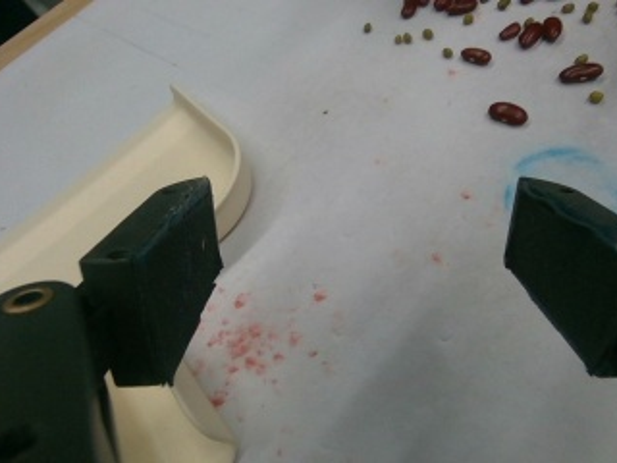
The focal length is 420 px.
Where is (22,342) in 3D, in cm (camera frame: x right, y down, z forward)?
(-4.2, 1.6, 6.4)

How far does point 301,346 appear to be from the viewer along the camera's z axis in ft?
0.49

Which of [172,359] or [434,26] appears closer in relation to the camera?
[172,359]

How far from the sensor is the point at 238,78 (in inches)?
9.50

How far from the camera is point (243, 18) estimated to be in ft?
0.90

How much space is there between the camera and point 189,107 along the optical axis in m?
0.22

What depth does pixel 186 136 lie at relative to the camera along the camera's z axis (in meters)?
0.23

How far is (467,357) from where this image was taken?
129mm

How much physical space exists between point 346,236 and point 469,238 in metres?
0.05

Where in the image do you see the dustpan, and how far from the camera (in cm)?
[78,211], 22.0 cm

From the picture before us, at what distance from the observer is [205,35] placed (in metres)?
0.28

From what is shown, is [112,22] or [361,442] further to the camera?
[112,22]

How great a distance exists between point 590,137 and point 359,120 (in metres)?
0.10

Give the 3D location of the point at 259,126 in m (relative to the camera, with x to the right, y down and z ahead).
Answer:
(-0.025, -0.054, 0.215)

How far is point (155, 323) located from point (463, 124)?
15.1cm

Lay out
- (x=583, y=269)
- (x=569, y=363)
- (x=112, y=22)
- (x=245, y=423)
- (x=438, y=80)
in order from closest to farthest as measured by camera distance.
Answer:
1. (x=583, y=269)
2. (x=569, y=363)
3. (x=245, y=423)
4. (x=438, y=80)
5. (x=112, y=22)

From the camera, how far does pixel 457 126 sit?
17.6cm

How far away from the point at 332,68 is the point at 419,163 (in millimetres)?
83
